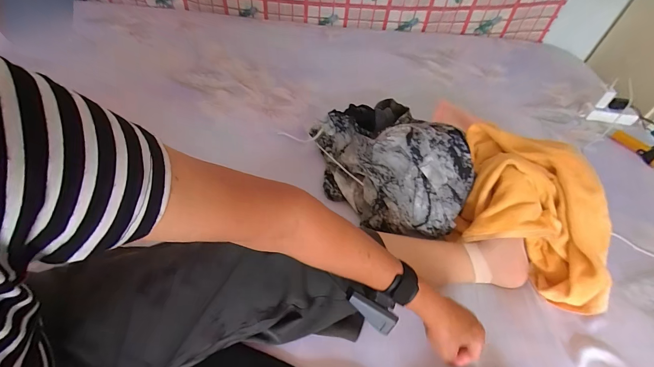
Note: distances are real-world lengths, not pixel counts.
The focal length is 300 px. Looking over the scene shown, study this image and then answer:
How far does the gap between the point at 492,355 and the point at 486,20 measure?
113.3 cm

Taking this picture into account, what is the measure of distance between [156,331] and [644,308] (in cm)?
74.6

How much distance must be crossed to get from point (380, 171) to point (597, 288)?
37.5cm

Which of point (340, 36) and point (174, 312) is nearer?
point (174, 312)

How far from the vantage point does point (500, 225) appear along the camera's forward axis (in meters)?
0.49

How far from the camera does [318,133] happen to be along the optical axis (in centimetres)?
66.2

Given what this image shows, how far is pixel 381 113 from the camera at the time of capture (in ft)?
2.25

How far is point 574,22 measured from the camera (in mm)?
1470

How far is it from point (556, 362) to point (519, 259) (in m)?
0.15

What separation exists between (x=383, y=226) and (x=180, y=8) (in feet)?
3.98

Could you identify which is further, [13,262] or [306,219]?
[306,219]

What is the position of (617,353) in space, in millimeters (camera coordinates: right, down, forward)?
(440, 258, 460)

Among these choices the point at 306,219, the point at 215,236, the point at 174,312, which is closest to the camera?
the point at 215,236

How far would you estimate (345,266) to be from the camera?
1.160 ft

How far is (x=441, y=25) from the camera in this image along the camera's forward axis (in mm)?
1120

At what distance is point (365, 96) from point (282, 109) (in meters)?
0.26

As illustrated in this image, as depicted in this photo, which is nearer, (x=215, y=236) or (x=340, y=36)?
(x=215, y=236)

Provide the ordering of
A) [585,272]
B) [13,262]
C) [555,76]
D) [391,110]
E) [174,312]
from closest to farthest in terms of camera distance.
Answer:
[13,262] < [174,312] < [585,272] < [391,110] < [555,76]

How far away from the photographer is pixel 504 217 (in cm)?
48.8

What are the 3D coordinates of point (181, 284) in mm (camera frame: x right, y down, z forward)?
(-180, 124, 373)

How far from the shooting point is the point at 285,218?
1.023 feet

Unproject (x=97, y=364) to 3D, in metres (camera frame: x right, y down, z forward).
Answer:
(-0.256, 0.202, 0.338)

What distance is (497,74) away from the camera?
949 mm
